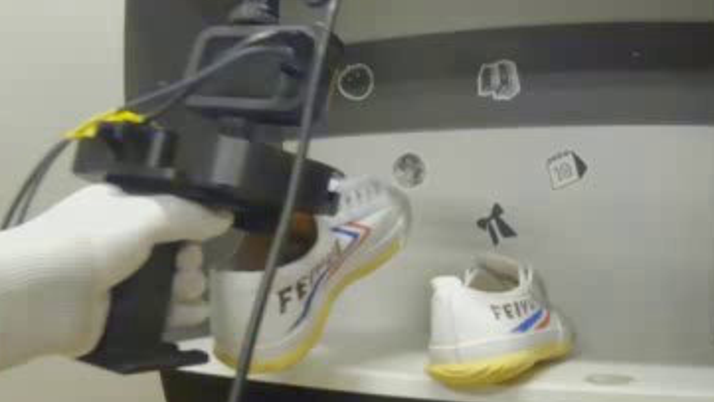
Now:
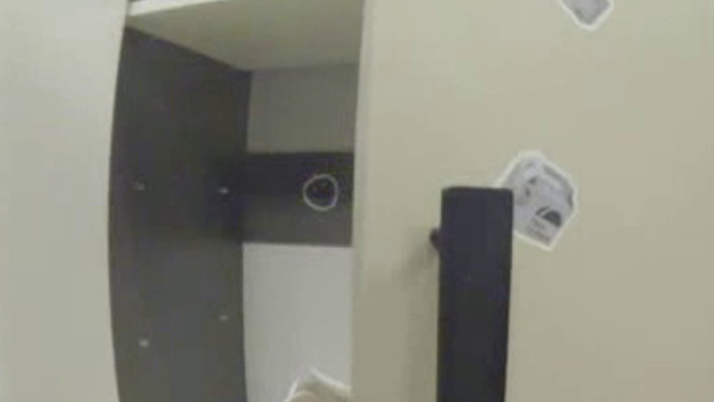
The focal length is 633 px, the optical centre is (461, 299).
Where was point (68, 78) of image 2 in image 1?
out of view
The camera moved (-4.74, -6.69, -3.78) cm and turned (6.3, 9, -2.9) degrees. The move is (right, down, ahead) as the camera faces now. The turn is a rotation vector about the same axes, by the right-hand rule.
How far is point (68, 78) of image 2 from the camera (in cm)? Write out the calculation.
In image 1: out of view, so can't triangulate
Depth ~ 38.3 cm
